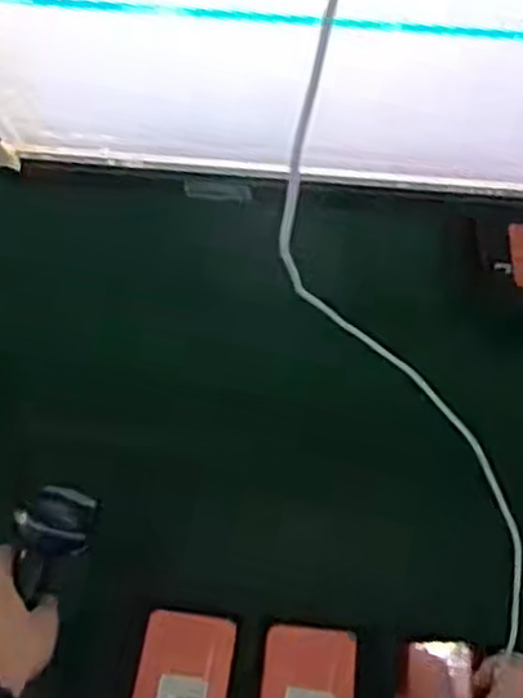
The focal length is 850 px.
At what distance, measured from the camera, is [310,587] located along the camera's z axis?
730 mm

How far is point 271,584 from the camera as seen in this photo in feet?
2.405

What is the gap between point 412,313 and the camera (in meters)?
0.919

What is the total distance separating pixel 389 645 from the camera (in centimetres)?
70.6

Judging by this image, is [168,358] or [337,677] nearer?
[337,677]

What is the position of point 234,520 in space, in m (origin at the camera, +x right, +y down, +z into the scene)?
(-0.023, 0.149, 0.753)

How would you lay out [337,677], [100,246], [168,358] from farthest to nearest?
[100,246] > [168,358] > [337,677]

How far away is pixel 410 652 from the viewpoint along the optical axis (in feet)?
2.305

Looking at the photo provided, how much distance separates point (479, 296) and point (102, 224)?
0.416 m

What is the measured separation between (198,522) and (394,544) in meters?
0.172

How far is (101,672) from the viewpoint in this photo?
0.725 meters

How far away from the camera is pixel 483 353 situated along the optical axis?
92.4cm

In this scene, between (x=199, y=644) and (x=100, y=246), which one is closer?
(x=199, y=644)

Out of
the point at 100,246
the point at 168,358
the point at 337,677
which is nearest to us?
the point at 337,677

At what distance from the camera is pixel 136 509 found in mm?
770

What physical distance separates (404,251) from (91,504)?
0.417 meters

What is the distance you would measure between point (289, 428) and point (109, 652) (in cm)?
23.7

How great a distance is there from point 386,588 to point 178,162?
412 millimetres

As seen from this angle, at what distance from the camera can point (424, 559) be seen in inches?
28.29

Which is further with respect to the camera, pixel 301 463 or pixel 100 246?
pixel 100 246

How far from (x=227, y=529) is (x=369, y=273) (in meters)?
0.320

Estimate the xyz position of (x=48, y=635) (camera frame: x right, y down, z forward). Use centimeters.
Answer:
(-16.0, 21.4, 66.4)

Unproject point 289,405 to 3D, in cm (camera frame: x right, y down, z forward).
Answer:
(2.6, 5.0, 77.1)
